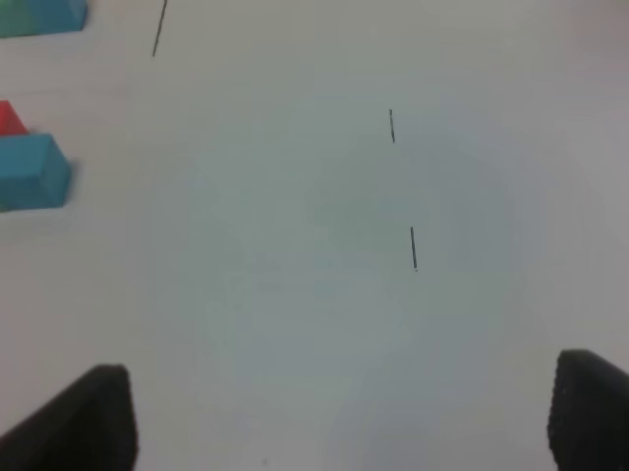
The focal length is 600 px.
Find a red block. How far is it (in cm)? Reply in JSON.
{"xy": [12, 127], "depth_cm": 46.6}
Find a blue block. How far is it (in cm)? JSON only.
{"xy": [35, 171], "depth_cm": 42.1}
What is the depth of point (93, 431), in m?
0.10
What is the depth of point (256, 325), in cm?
38.5
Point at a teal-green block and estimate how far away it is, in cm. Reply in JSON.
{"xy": [16, 20], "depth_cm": 56.6}
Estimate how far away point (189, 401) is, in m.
0.36
